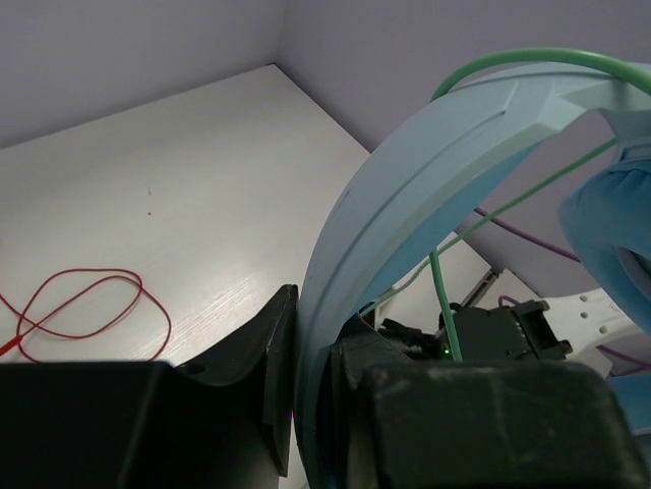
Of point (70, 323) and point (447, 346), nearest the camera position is point (447, 346).
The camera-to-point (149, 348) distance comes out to 0.552m.
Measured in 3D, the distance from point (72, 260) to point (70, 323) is 0.099m.
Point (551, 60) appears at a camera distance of 0.098m.
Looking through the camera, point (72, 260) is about 0.582m away.
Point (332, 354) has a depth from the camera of 0.085m.
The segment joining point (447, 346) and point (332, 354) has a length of 0.277m.
